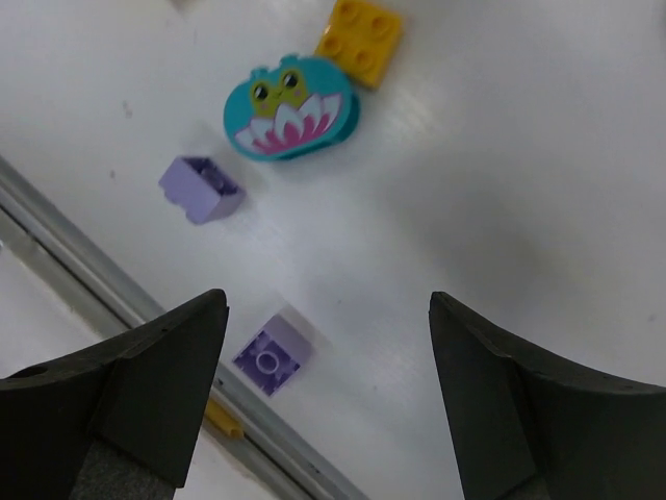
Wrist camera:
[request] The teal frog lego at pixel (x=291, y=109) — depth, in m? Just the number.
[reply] 0.19
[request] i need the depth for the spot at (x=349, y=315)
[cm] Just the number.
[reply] 23
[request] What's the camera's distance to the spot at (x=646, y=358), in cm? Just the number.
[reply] 21
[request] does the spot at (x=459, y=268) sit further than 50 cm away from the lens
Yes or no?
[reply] no
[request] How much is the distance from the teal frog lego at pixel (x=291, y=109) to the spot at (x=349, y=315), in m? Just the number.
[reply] 0.12
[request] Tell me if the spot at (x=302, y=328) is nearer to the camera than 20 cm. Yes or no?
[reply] no
